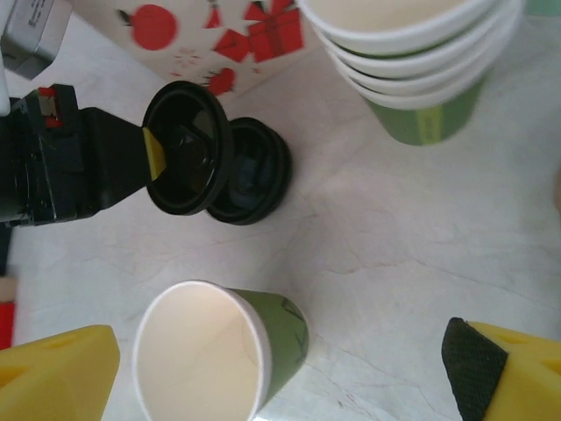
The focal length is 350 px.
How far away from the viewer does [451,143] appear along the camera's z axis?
249mm

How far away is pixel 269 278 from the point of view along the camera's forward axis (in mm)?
295

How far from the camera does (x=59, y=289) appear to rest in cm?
41.4

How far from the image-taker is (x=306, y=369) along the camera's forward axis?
0.882ft

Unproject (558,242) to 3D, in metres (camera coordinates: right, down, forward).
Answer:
(0.176, 0.019, 0.213)

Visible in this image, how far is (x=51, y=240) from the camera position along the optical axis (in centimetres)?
43.7

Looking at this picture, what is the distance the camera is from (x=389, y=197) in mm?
263

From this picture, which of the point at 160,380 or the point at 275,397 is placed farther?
the point at 275,397

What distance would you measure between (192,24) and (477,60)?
0.198 metres

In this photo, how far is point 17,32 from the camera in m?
0.173

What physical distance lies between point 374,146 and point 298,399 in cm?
20.7

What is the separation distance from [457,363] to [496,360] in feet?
0.055

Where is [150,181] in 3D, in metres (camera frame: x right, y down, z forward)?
(-0.082, -0.020, 0.225)

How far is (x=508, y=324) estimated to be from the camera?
217 mm

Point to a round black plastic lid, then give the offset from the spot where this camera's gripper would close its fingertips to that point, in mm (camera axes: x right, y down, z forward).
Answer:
(188, 147), offset (-62, -79, 145)

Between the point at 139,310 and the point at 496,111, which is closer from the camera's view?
the point at 496,111

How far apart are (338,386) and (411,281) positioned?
0.311ft

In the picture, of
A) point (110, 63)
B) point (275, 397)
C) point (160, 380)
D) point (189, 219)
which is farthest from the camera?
point (110, 63)
